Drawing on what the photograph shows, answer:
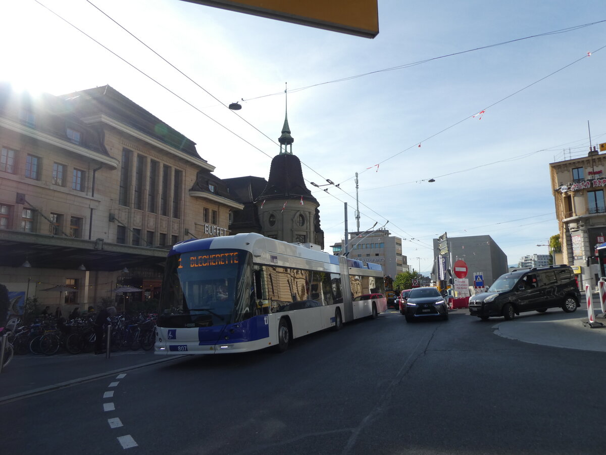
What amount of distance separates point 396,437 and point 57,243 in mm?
16806

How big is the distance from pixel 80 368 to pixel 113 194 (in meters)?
19.6

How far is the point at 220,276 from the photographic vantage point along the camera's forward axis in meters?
10.7

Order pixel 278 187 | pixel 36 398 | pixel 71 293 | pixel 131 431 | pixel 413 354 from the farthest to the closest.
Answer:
pixel 278 187
pixel 71 293
pixel 413 354
pixel 36 398
pixel 131 431

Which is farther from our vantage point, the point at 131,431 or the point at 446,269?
the point at 446,269

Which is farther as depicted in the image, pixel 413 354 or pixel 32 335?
pixel 32 335

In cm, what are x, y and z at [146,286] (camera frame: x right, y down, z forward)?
(-1096, 416, 3131)

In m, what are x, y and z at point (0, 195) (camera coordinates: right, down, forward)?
(-14.61, -1.55, 21.58)

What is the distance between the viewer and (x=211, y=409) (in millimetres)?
6301

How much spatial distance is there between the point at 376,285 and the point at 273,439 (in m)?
20.7

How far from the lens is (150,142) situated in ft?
106

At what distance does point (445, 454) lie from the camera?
4086 millimetres

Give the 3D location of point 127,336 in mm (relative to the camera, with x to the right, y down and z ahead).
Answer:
(-5996, 3725, 15211)

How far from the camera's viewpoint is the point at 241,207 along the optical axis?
44125 millimetres

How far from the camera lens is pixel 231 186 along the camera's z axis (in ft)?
200

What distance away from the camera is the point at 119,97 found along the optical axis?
105ft

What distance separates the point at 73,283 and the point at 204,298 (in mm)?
18336

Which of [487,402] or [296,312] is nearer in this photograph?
[487,402]

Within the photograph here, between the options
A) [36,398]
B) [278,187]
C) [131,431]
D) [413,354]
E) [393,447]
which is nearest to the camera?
[393,447]

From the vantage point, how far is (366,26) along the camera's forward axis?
4160 mm

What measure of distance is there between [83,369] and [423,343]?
28.8 ft

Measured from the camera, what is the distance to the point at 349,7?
4098 millimetres

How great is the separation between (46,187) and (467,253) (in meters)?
65.4
